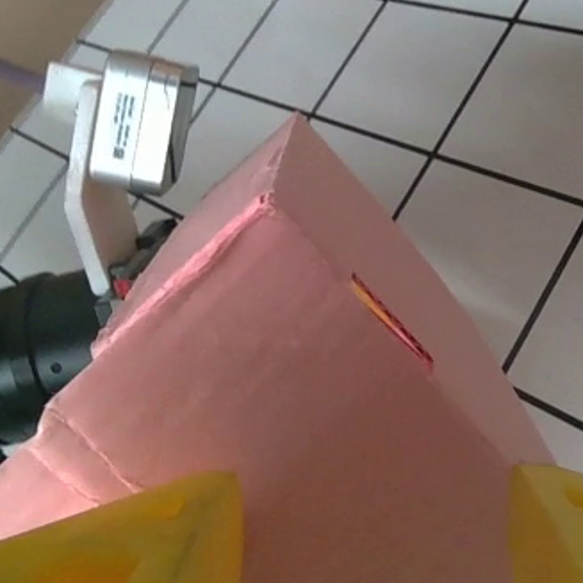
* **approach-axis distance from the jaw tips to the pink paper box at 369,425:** 17 millimeters
